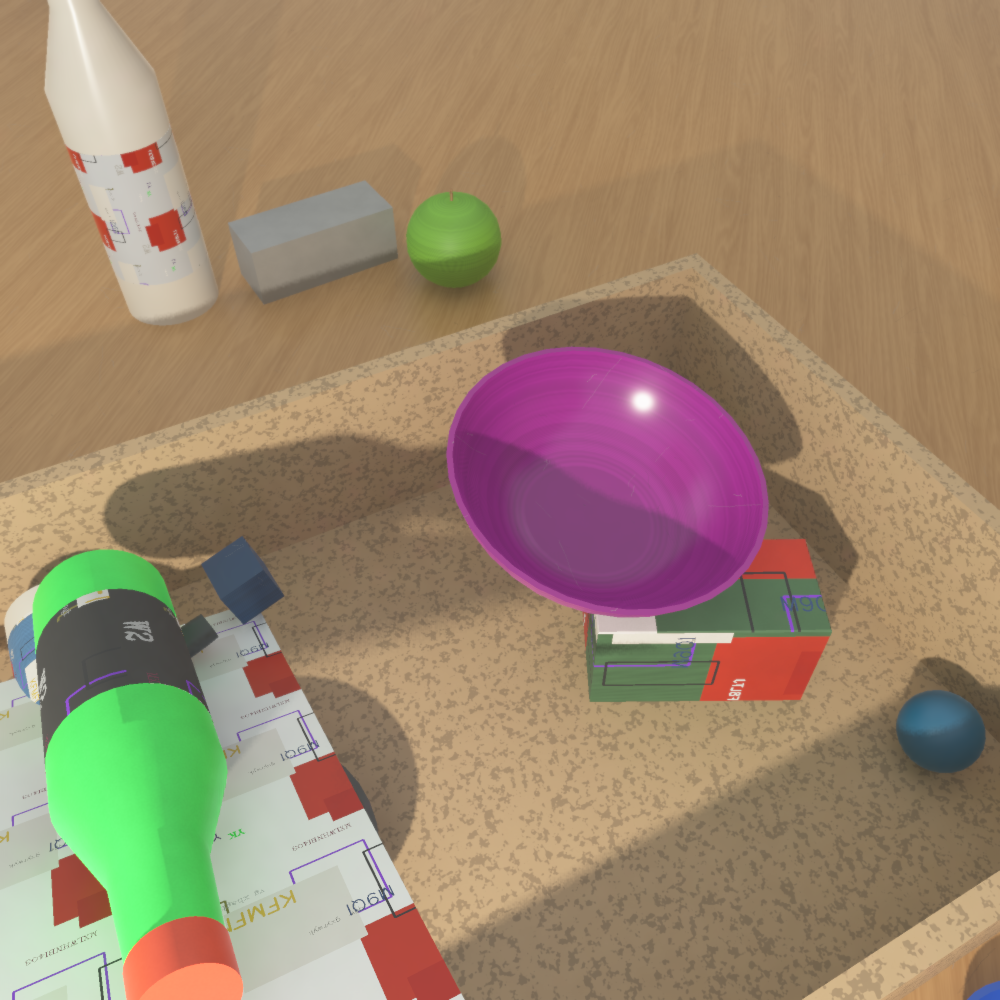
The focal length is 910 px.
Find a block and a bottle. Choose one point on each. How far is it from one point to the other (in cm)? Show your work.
Block: at (242, 580), depth ~ 47.3 cm
Bottle: at (135, 769), depth ~ 30.3 cm
Offset across the image ~ 4.9 cm
Depth offset = 47.3 - 30.3 = 17.0 cm
Total distance = sqrt(offset across the image**2 + depth offset**2) = sqrt(4.9**2 + 17.0**2) = 17.7 cm
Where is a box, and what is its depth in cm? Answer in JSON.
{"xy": [718, 639], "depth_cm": 47.2}
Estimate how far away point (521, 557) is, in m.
0.475
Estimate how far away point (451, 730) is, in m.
0.511
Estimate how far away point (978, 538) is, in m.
0.462
